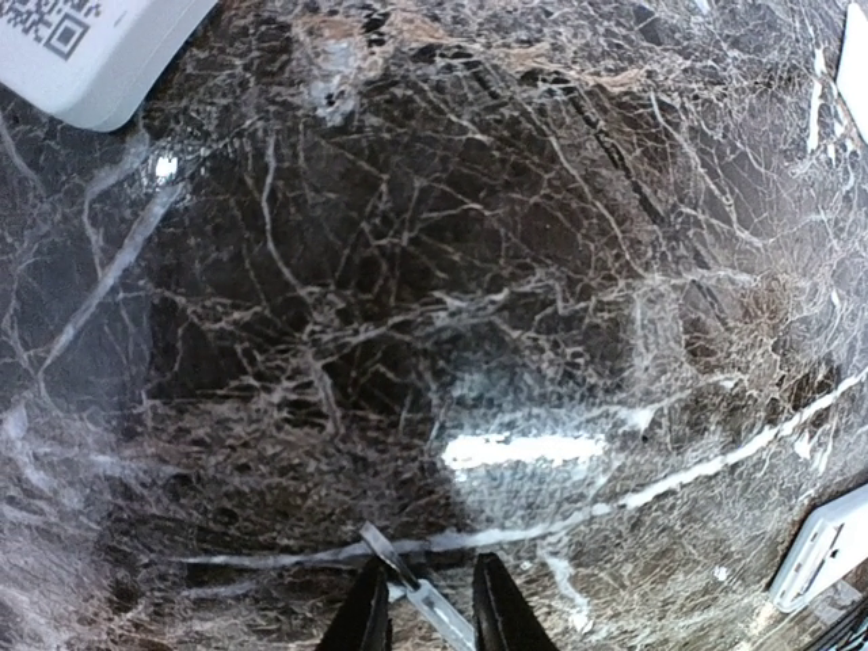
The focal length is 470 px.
How far is the white remote control seen at [83, 60] from the fingertips, broken down into sideways, up-down and forward-back? Left by 4.5 centimetres, then up by 10.1 centimetres, then back by 1.2 centimetres.
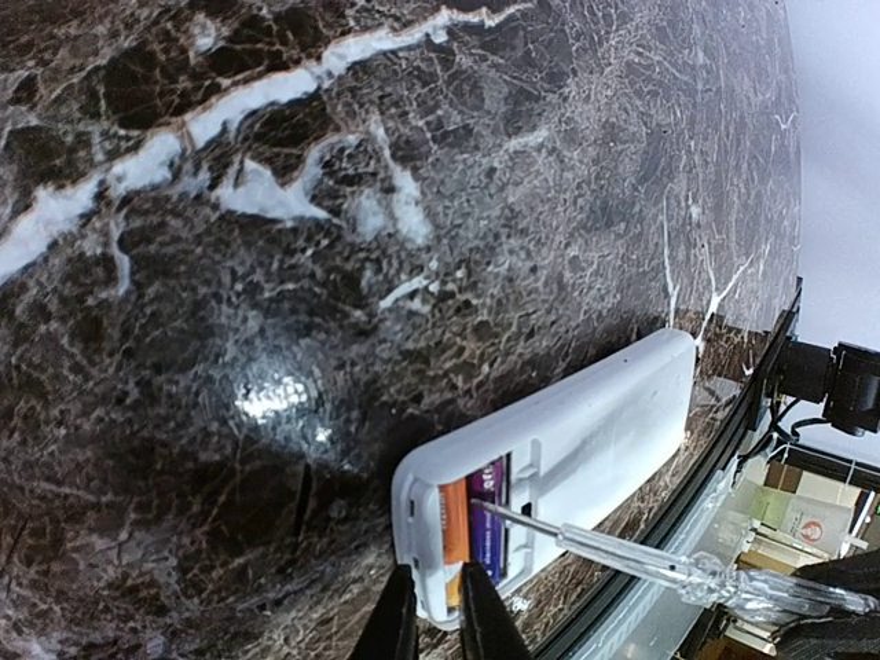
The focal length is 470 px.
How far is the orange battery seen at [454, 494] from the fingertips, broken down into sideways, up-down and forward-back? Right by 0.3 centimetres, then up by 1.5 centimetres, then forward by 1.2 centimetres.
